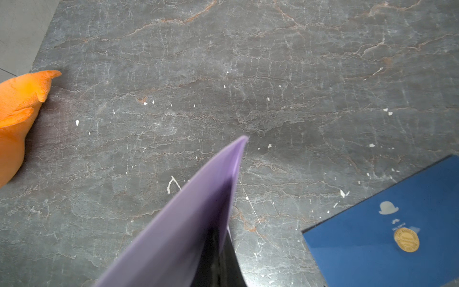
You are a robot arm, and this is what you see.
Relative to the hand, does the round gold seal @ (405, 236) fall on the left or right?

right

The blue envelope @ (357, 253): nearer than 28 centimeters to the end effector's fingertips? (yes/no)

yes

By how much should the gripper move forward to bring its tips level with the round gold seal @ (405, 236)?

6.9 centimeters

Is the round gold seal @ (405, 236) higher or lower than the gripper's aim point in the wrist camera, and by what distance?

down: 9.6 centimeters

